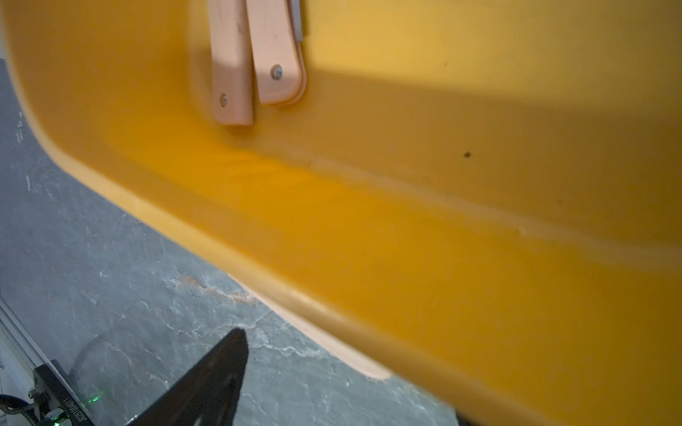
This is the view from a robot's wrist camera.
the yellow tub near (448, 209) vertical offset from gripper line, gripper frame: 49 mm up
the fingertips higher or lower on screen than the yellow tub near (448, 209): lower
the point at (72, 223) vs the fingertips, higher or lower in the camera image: higher
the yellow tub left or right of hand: right
